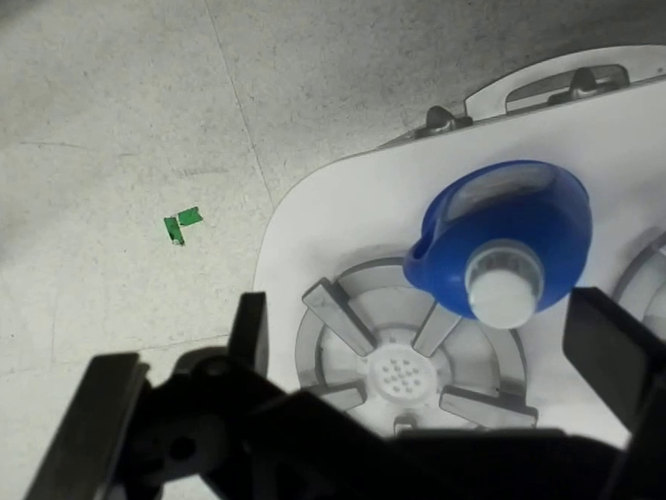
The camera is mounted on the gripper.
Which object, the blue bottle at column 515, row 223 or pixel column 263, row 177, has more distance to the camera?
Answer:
pixel column 263, row 177
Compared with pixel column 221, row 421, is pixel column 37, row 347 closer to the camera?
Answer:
no
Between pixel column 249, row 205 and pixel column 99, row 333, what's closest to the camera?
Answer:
pixel column 249, row 205
